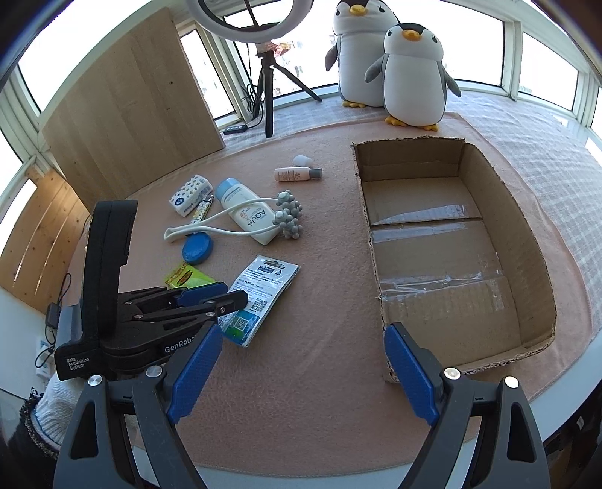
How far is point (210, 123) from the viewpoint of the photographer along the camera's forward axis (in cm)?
42.3

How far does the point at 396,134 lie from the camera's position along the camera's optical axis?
35.2 cm

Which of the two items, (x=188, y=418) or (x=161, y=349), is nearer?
(x=161, y=349)

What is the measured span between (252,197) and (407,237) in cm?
20.8

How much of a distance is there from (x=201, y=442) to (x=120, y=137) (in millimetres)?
656

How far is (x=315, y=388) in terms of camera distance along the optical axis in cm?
19.3

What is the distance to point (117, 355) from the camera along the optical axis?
9.1 centimetres

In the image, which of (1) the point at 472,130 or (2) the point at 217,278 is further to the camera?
(1) the point at 472,130

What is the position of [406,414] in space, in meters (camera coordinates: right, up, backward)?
(0.094, -0.138, -0.159)

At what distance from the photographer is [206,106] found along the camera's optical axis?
395 mm

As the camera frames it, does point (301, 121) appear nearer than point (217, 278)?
No

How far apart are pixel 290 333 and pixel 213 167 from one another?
0.38 metres

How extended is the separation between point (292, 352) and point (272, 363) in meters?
0.02

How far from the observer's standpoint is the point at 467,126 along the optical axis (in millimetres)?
331

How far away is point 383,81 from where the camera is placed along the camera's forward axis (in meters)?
0.32

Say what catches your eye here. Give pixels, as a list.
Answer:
- empty box (527, 233)

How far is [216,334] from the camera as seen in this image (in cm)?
10.9

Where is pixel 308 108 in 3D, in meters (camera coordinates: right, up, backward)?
(0.016, 0.376, -0.484)
